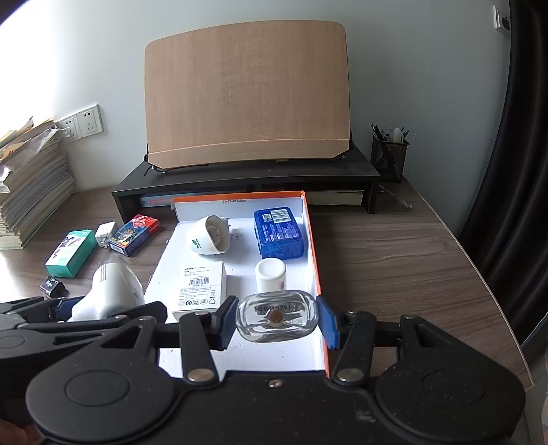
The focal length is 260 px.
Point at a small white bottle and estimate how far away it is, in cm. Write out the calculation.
Location: (270, 274)
Opposite edges: (255, 276), (286, 273)
Size in pixels = √((286 - 255)² + (276 - 273)²) = 31 px
True size ≈ 3.1 cm
Depth = focal length · true size / size in pixels = 260 · 3.1 / 31 = 26.0 cm
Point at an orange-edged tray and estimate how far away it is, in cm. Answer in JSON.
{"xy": [242, 268], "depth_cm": 34.6}
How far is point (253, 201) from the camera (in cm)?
42.1
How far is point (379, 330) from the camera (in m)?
0.09
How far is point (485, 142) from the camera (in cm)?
52.7
